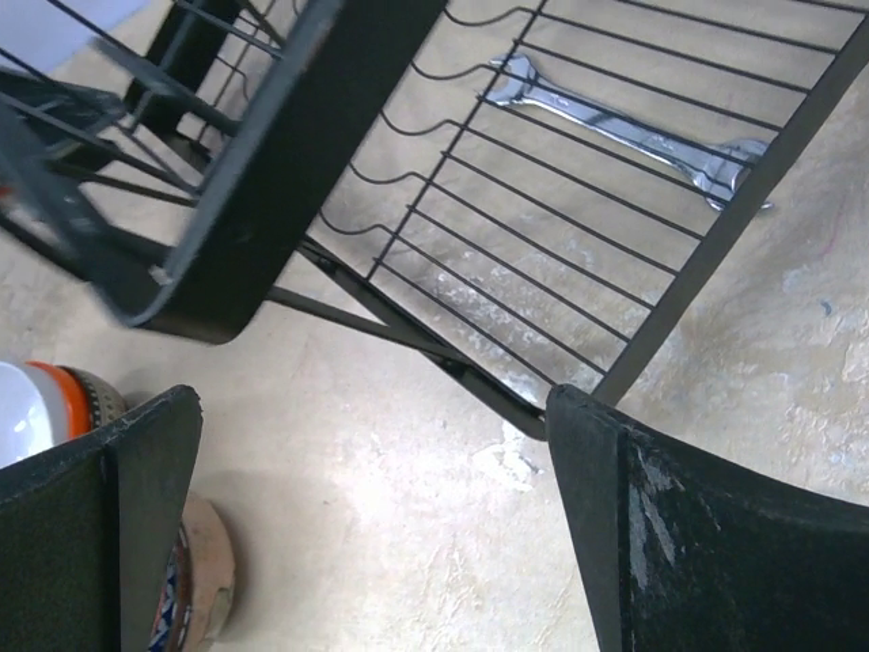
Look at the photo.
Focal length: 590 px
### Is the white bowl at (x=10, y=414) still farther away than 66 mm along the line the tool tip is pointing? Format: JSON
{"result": true}

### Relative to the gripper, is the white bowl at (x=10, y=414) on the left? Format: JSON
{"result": true}

